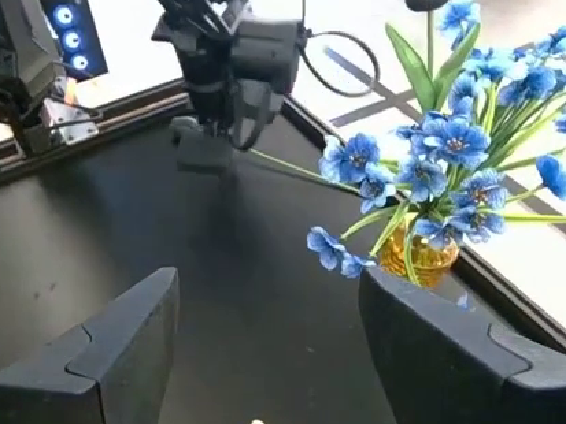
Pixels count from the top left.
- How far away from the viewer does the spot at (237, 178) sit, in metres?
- Maybe 0.629 m.
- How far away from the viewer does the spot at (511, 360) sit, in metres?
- Maybe 0.067 m.
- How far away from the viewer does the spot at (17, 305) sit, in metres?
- Maybe 0.479 m.
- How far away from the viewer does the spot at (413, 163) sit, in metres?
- Maybe 0.304 m.
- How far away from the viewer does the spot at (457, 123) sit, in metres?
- Maybe 0.294 m.
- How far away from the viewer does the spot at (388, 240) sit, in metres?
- Maybe 0.475 m.
